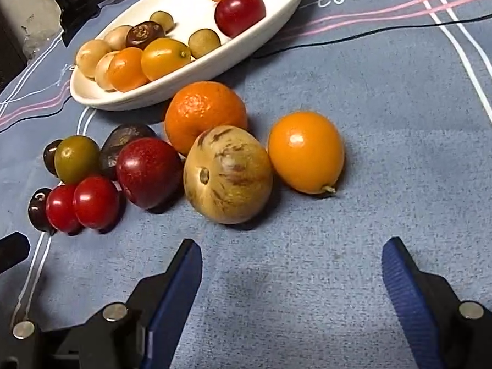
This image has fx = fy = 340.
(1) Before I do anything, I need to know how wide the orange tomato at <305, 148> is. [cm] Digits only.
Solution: 3.3
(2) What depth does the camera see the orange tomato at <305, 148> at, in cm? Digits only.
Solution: 14.3
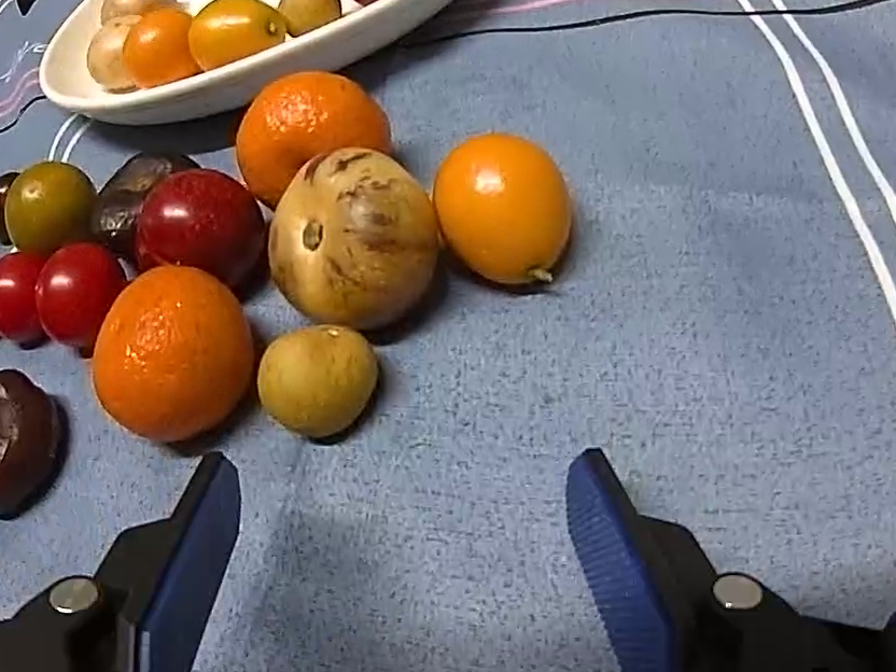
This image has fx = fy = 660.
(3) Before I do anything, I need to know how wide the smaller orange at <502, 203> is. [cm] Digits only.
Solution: 3.3
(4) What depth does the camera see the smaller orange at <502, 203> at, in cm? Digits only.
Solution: 15.2
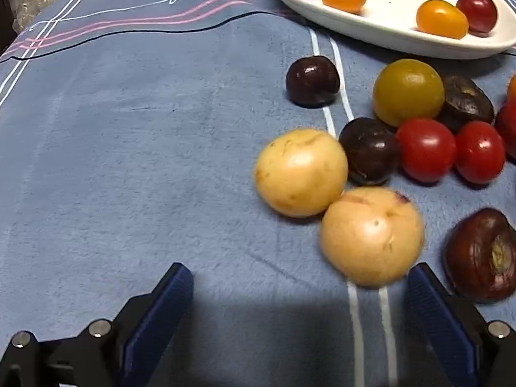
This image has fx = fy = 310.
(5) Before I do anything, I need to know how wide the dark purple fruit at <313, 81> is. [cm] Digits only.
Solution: 3.0
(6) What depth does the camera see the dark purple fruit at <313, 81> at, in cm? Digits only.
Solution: 16.5
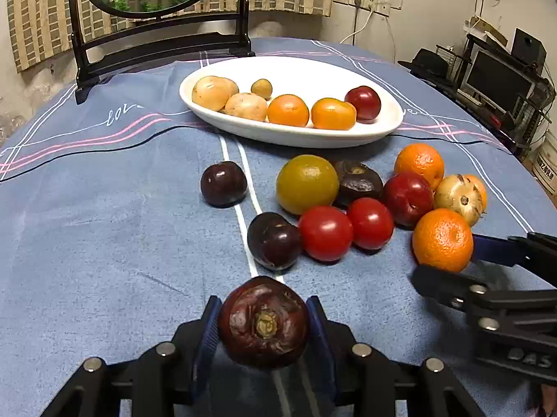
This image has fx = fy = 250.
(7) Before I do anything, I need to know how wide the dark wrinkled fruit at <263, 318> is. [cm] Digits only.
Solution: 3.9
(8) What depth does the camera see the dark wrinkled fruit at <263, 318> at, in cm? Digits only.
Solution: 10.3
